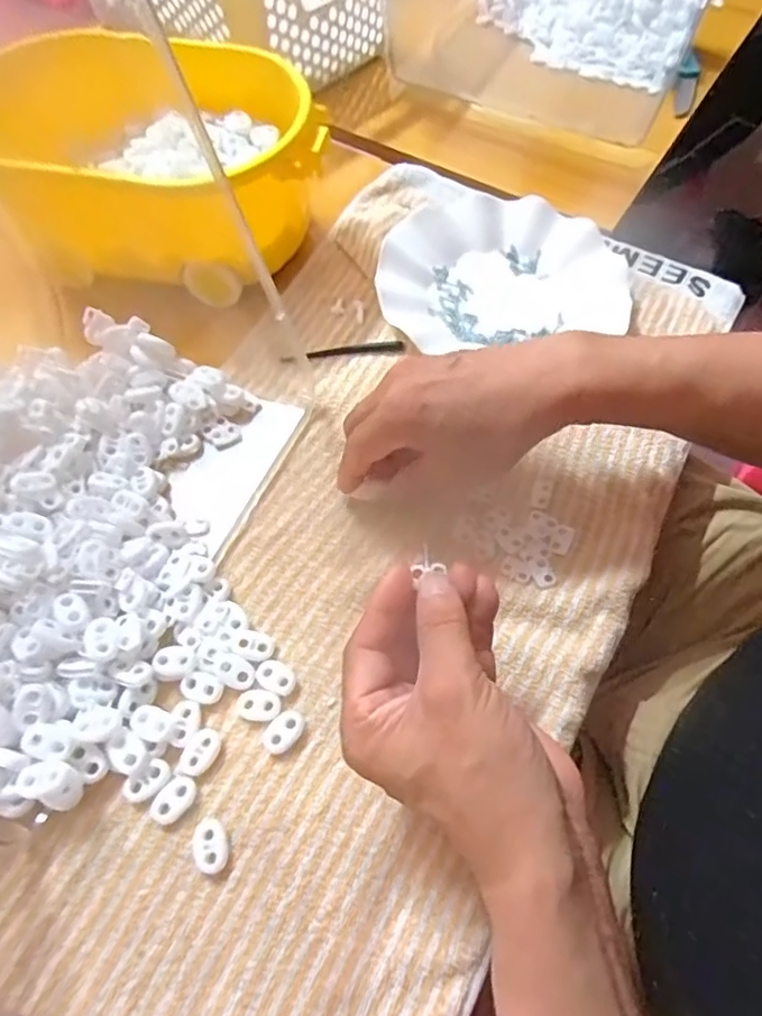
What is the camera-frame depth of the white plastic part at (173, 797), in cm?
30.7
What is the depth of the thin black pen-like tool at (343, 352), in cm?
44.8
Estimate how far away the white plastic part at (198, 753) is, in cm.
31.7
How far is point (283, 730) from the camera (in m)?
0.32
